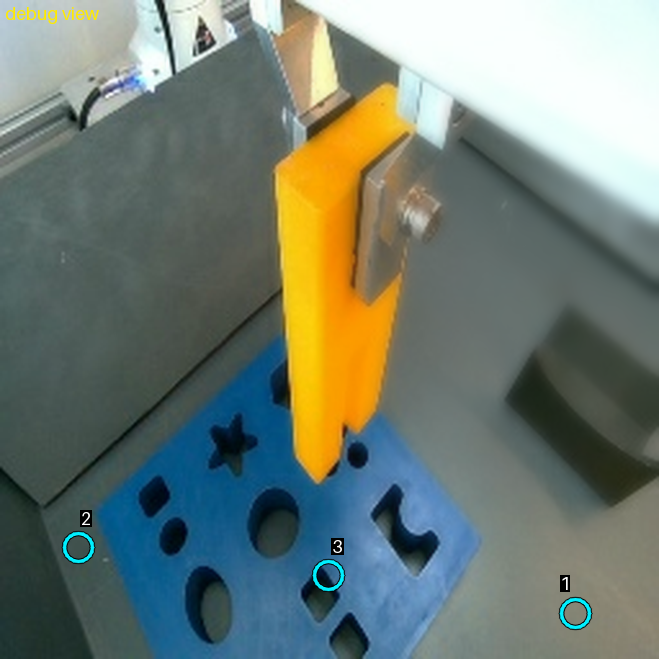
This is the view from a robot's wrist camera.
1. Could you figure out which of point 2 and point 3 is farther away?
point 2
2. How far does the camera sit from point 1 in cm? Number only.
34.1
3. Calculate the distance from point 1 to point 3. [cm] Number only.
21.6
